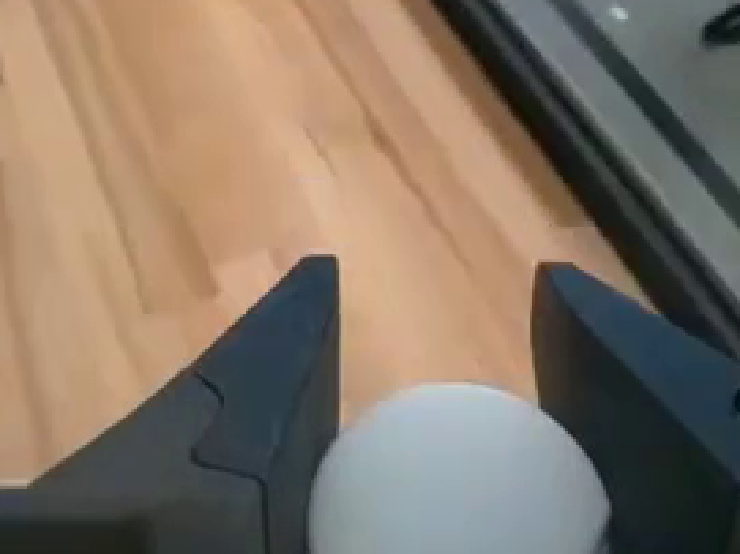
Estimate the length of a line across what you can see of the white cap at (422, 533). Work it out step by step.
Actual span ≈ 2.6 cm
Endpoints: (309, 533), (604, 533)
Span in the image = 604 - 309 = 295 px
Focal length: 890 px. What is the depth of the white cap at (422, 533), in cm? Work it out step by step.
Depth = focal length × actual span / span in the image = 890 × 2.6 / 295 = 7.8 cm
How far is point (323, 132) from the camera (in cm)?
36.3
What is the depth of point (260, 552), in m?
0.061
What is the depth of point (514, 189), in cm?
36.5
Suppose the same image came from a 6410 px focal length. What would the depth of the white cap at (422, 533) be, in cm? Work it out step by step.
Depth = focal length × actual span / span in the image = 6410 × 2.6 / 295 = 56.5 cm
